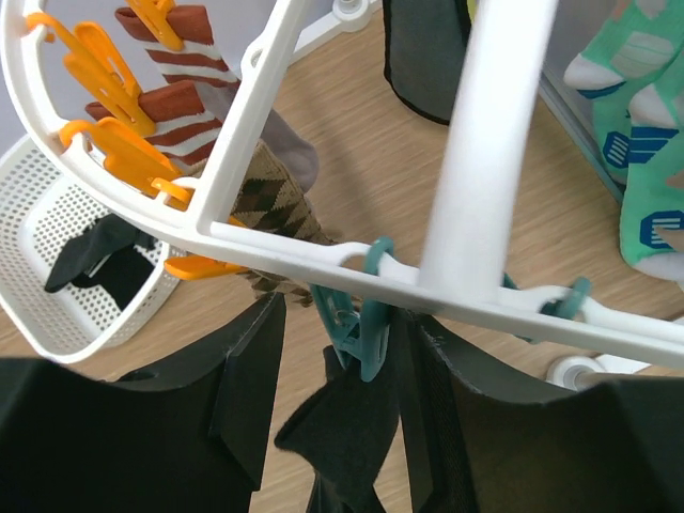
Question: Is the separation between the black sock at [343, 428] and the tool tip below 10cm?
A: Yes
B: No
Answer: A

